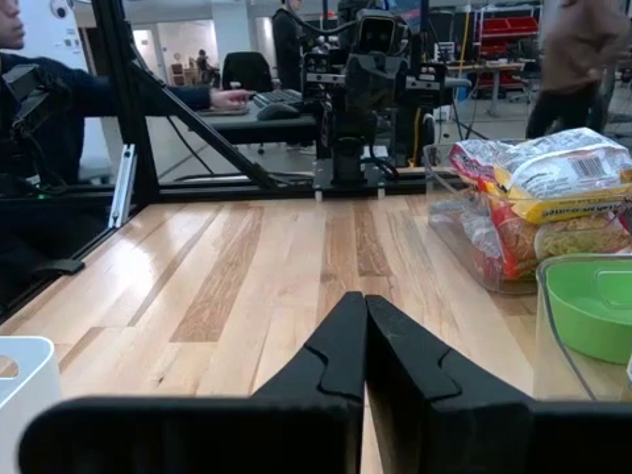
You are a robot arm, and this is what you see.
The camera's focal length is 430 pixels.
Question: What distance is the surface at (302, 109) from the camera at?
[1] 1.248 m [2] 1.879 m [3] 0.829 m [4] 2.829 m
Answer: [1] 1.248 m

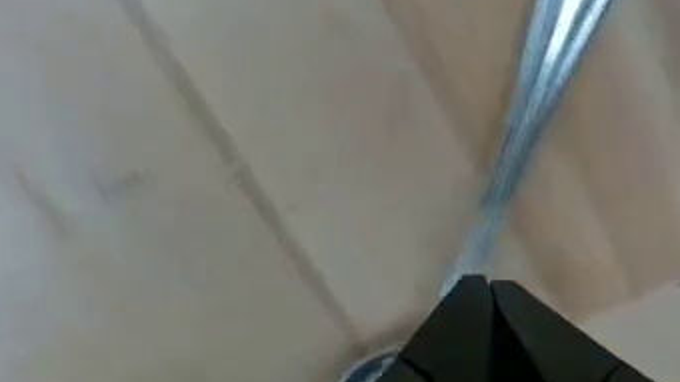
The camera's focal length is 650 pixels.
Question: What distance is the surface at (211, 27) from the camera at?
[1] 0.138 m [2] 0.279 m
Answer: [1] 0.138 m

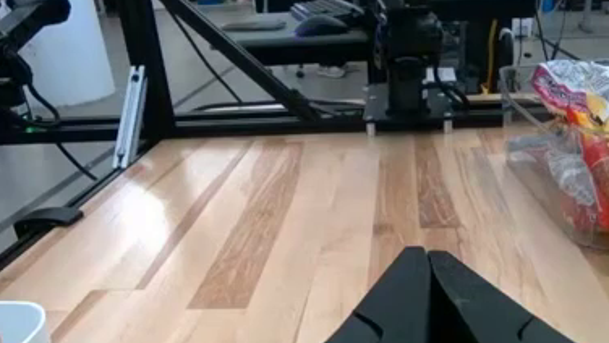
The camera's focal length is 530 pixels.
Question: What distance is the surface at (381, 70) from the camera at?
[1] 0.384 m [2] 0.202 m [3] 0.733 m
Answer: [3] 0.733 m

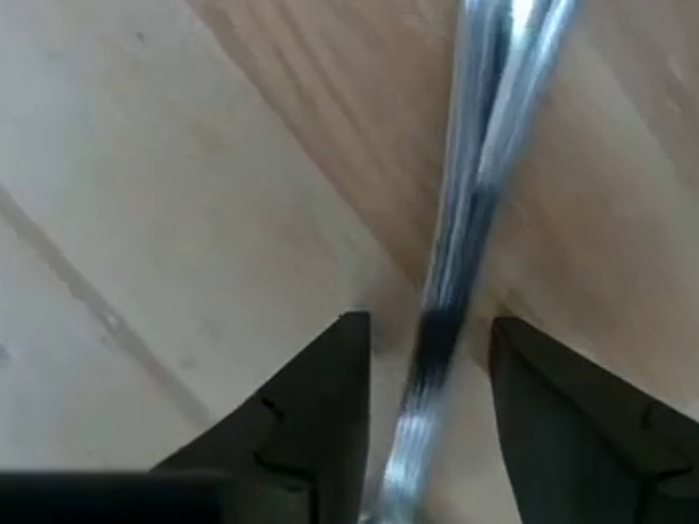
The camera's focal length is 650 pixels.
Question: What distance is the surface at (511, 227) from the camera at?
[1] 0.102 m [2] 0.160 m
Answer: [1] 0.102 m

